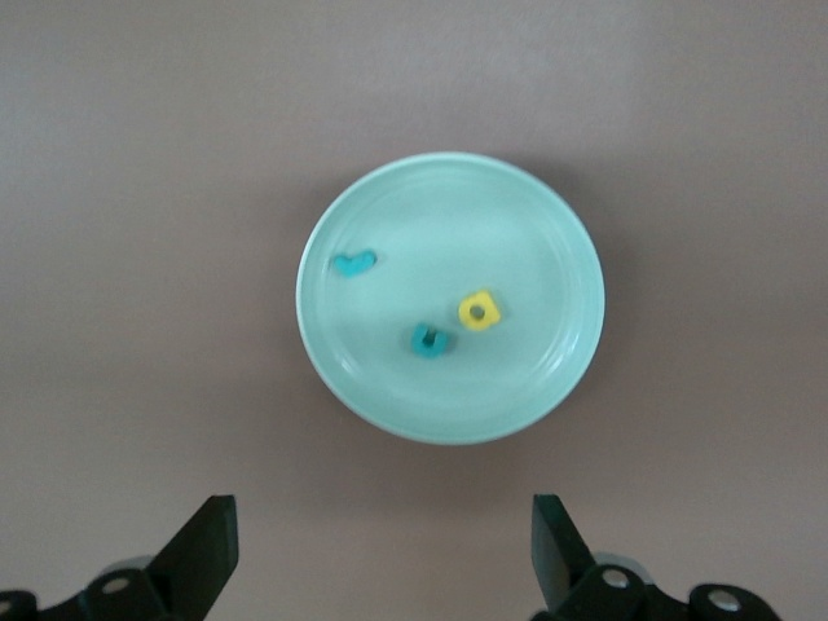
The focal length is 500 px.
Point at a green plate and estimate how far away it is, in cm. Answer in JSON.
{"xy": [518, 219], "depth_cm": 31.4}
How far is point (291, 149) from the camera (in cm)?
32.0
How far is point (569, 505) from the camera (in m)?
0.395
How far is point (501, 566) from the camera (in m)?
0.422
